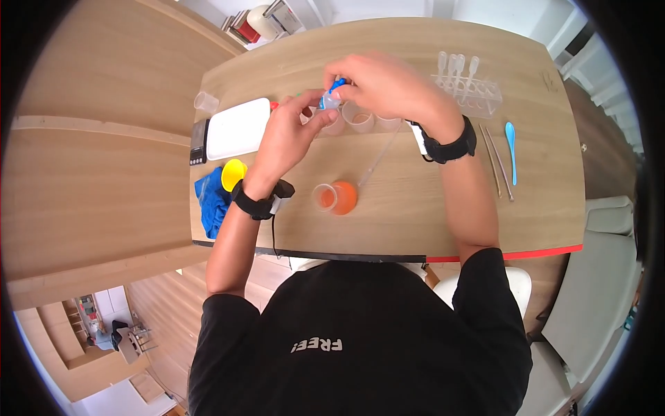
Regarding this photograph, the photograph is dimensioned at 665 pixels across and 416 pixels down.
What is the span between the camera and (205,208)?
0.495 meters

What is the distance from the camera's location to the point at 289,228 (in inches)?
17.72

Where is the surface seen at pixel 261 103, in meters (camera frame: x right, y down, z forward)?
(-0.149, -0.257, 0.437)

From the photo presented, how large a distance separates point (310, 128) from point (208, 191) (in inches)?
15.10

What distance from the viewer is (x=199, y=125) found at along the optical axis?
20.30 inches

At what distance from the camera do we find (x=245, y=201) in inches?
10.73

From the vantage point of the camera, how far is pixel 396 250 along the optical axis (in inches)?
15.46

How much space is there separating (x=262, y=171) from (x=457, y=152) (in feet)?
0.747

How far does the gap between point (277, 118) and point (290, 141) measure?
0.116 ft

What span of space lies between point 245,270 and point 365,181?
10.77 inches

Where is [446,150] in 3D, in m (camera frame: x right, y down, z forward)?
(0.125, -0.065, 0.186)

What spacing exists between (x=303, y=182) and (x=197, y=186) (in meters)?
0.325

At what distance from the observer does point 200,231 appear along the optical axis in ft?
1.791

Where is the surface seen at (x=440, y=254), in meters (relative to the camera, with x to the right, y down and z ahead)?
(0.226, 0.080, 0.369)

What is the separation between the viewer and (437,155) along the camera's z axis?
0.201 metres

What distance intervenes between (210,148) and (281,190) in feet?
1.100

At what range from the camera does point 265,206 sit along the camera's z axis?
0.294m

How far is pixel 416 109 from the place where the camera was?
16.9 cm
